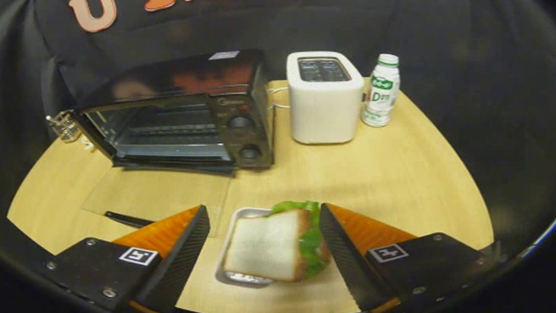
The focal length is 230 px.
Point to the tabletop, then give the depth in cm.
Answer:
(397, 178), 35.9 cm

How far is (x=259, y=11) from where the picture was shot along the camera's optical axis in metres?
0.536

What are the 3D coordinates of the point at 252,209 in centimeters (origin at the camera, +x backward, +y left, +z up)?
(-32.1, 3.6, -8.9)

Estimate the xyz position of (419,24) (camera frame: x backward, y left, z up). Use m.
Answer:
(-0.515, -0.486, 0.475)

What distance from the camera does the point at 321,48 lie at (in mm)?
634

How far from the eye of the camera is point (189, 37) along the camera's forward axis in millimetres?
610

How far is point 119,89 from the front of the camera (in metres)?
0.322

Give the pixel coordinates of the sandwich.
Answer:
(275, 247)

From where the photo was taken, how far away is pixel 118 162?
409 millimetres

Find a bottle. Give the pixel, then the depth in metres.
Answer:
(382, 91), 0.383 metres

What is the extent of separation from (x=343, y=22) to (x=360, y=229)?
688 mm

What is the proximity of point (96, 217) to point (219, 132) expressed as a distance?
327 millimetres

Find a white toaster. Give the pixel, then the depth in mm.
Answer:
[324,98], 336 mm

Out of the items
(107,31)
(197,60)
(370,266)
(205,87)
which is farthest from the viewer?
(107,31)

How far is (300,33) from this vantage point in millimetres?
595

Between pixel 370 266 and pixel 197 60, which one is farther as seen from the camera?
pixel 197 60

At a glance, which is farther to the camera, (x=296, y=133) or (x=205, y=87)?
(x=296, y=133)

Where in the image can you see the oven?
(182, 115)

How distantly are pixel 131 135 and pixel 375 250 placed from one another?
534 mm

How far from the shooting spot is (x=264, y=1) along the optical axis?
509 mm

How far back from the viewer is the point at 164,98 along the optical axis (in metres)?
0.272

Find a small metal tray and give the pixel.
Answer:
(247, 277)

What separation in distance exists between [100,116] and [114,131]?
59 millimetres
